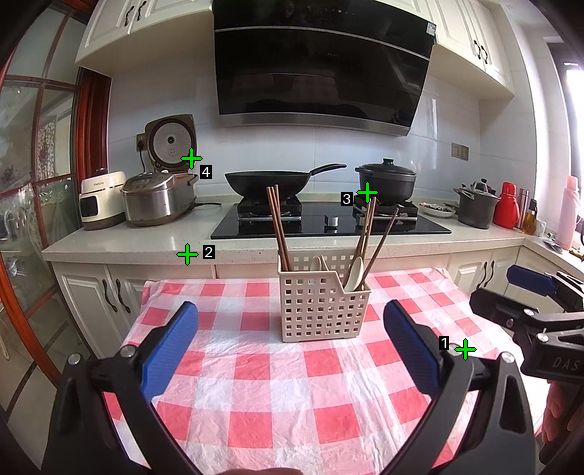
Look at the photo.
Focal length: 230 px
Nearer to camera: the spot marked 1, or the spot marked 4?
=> the spot marked 1
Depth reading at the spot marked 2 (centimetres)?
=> 52.1 centimetres
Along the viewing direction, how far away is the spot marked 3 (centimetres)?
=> 81.5 centimetres
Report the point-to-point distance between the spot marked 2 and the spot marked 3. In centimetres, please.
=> 66.2 centimetres
